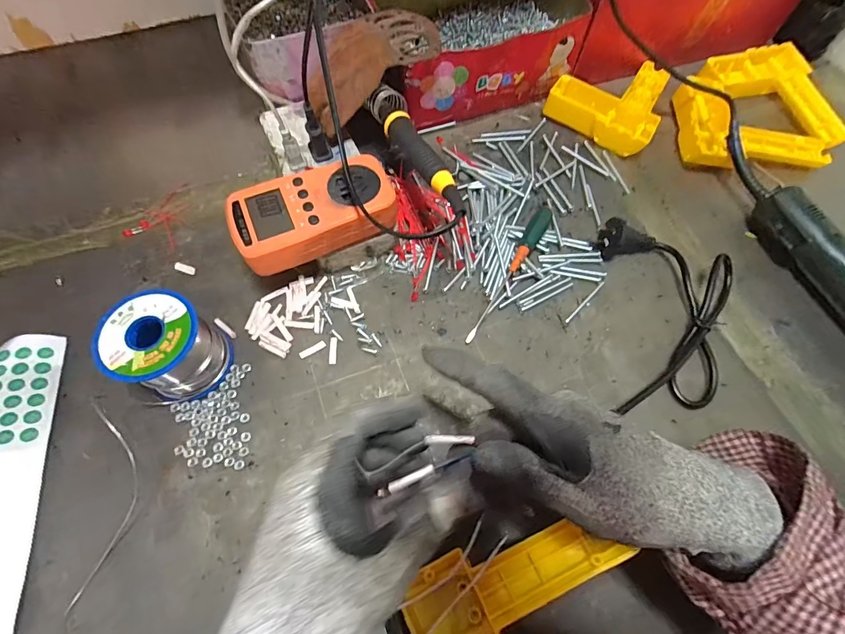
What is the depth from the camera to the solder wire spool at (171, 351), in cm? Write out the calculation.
Opposite edges: (91, 348), (233, 348)
True size parallel to the image plane ≈ 10.5 cm
Size in the image = 233 - 91 = 142 px
Focal length ≈ 400 px
Depth = focal length * true size / size in the image = 400 * 10.5 / 142 = 29.6 cm
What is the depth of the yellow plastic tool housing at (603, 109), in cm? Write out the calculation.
Opposite edges: (544, 115), (659, 115)
True size parallel to the image plane ≈ 12.9 cm
Size in the image = 659 - 544 = 115 px
Depth = focal length * true size / size in the image = 400 * 12.9 / 115 = 44.9 cm
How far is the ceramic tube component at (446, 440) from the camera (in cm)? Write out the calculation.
Opposite edges: (423, 440), (475, 440)
True size parallel to the image plane ≈ 2.8 cm
Size in the image = 475 - 423 = 52 px
Depth = focal length * true size / size in the image = 400 * 2.8 / 52 = 21.5 cm
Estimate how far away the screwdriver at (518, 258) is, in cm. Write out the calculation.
Opposite edges: (549, 208), (465, 340)
True size parallel to the image plane ≈ 13.9 cm
Size in the image = sqrt((549 - 465)^2 + (340 - 208)^2) = 156 px
Depth = focal length * true size / size in the image = 400 * 13.9 / 156 = 35.6 cm
